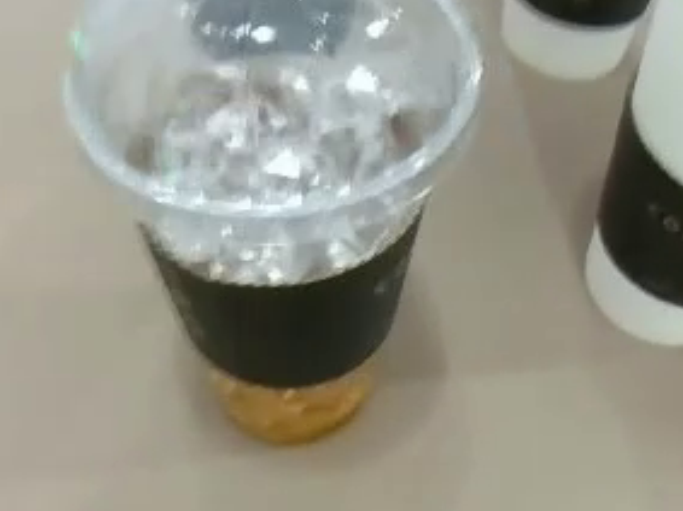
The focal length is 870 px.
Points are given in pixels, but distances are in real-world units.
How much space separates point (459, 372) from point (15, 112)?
0.233 m

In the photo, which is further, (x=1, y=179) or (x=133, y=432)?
(x=1, y=179)

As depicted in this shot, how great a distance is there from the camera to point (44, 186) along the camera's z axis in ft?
1.170

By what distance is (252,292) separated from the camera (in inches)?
7.74

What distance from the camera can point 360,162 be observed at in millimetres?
164

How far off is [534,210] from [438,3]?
0.184 m

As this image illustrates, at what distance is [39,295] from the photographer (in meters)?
0.326

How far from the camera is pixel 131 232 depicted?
1.122 feet

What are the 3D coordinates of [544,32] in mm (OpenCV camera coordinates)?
(88, -100, 373)

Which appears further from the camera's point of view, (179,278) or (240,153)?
(179,278)

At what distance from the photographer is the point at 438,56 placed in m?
0.174

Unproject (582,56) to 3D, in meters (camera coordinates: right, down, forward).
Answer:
(0.107, -0.092, 0.378)

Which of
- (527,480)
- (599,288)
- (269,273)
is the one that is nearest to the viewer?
(269,273)

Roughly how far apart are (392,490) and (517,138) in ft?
0.545

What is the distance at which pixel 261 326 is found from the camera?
211mm

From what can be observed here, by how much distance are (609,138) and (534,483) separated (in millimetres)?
165

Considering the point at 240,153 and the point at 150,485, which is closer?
the point at 240,153

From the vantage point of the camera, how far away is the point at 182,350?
31.2 cm

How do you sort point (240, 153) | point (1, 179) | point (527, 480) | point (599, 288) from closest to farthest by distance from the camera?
point (240, 153)
point (527, 480)
point (599, 288)
point (1, 179)

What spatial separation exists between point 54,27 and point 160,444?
0.761 feet

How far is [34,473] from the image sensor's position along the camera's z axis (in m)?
0.285

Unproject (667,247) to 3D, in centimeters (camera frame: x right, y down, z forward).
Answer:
(10.2, -0.4, 26.4)

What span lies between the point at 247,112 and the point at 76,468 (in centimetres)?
17.6
